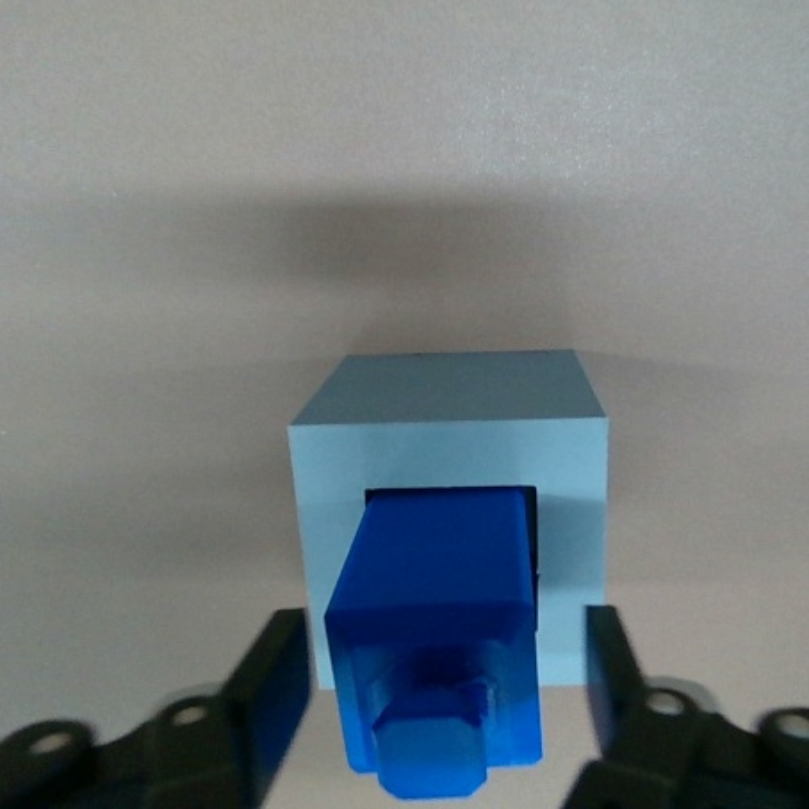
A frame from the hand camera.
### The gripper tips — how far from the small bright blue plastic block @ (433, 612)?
1.2 centimetres

